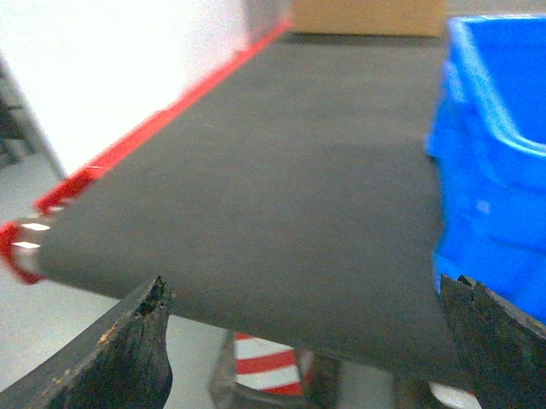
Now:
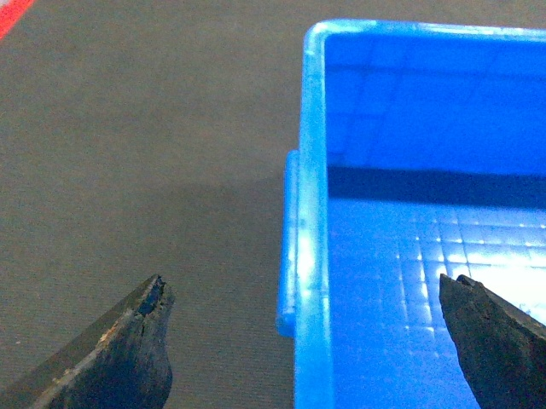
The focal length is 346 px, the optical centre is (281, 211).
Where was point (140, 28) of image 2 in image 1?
[302, 77]
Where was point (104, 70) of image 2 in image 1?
[281, 94]
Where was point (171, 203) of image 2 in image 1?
[334, 151]
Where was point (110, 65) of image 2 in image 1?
[285, 92]
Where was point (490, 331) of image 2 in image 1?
on the gripper
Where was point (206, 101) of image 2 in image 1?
[352, 109]
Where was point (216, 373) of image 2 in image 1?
[375, 228]
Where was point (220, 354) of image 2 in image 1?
[377, 220]
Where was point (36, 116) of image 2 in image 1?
[240, 112]
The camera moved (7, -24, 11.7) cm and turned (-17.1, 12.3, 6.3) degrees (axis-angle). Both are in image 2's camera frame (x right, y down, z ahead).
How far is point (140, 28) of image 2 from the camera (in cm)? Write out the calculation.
Match in image 1: (302, 77)
Lens distortion: small
Corrected for the turn = (302, 77) rotated by (17.1, -12.3, -6.3) degrees = (199, -63)
Parallax in y = -63 - 28 = -91 px
Pixels from centre = -63 - 211 = -274 px
Depth = (focal length · move down - pixels from centre · move ahead) / parallax = (346 · (-24) - (-274) · 11.7) / (-91) = (-8304 - (-3205.8)) / (-91) = -5098.2 / (-91) = 56.0 cm
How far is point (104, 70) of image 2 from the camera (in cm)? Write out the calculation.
Match in image 1: (281, 94)
Lens distortion: small
Corrected for the turn = (281, 94) rotated by (17.1, -12.3, -6.3) degrees = (176, -39)
Parallax in y = -39 - 70 = -109 px
Pixels from centre = -39 - 211 = -250 px
Depth = (focal length · move down - pixels from centre · move ahead) / parallax = (346 · (-24) - (-250) · 11.7) / (-109) = (-8304 - (-2925)) / (-109) = -5379 / (-109) = 49.3 cm
